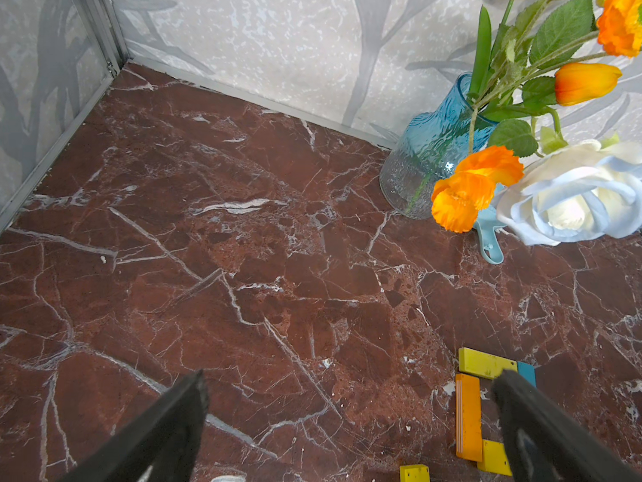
Determine how far the end effector tips are from the orange bar seen at column 469, row 400. (in millimeters) Roughly is fine. Just the number. 361
How much more must the gripper move forward for its fingers to be level with the yellow bar seen at column 480, row 364? (in millimeters) Roughly is fine. Just the number. 213
What left-right shift would put the TCP in line with the yellow bar seen at column 480, row 364? (in millimeters) Roughly is fine. Just the number. Positive means right. 180
